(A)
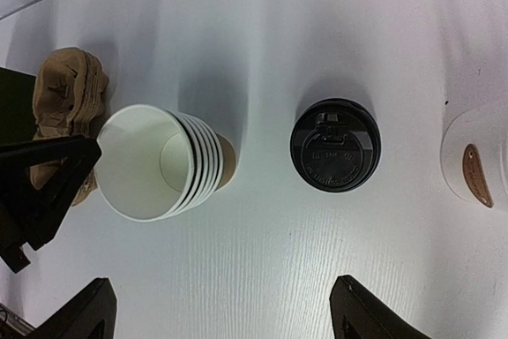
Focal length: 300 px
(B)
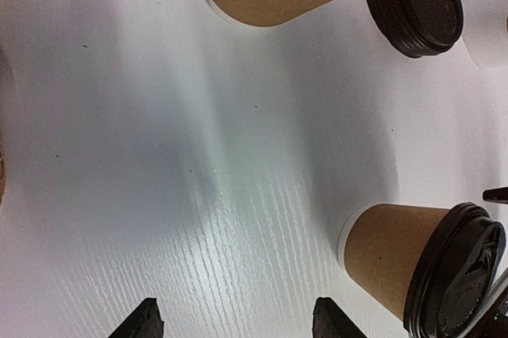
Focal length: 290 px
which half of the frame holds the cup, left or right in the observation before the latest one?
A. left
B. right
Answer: A.
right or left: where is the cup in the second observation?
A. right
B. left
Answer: A.
